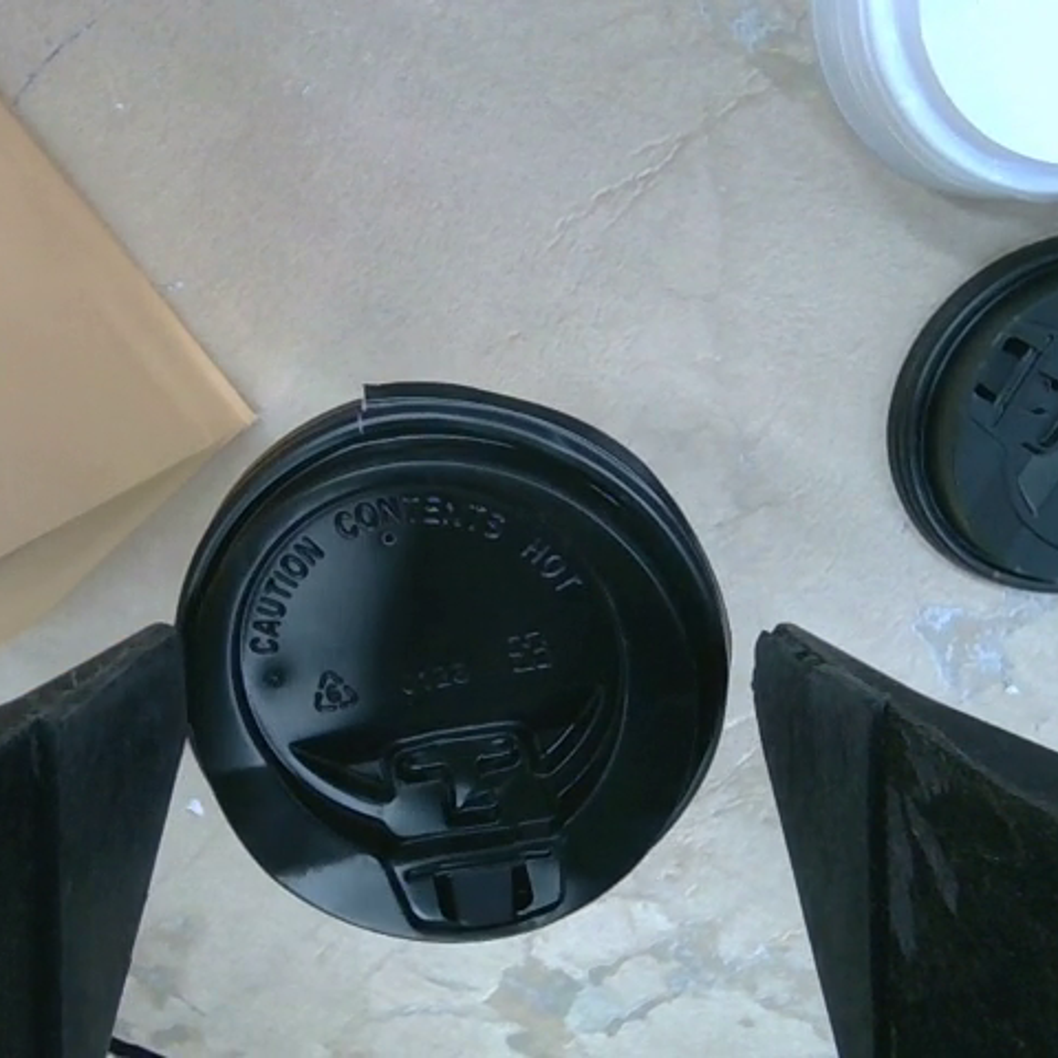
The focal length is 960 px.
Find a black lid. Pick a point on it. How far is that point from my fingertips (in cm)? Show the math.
Where the fingertips would meet: at (472, 642), depth ≈ 15.0 cm
Black lid: at (455, 607), depth ≈ 13.9 cm
Forward = object depth − fingertip depth = 13.9 − 15.0 = -1.1 cm
Right of the fingertips ≈ -0.2 cm
Down from the fingertips ≈ -0.6 cm
Total distance = √(forward² + right² + down²) = √((-1.1)² + (-0.2)² + (-0.6)²) = 1.3 cm
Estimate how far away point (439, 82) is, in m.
0.227
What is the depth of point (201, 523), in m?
0.264
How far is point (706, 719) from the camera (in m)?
0.145
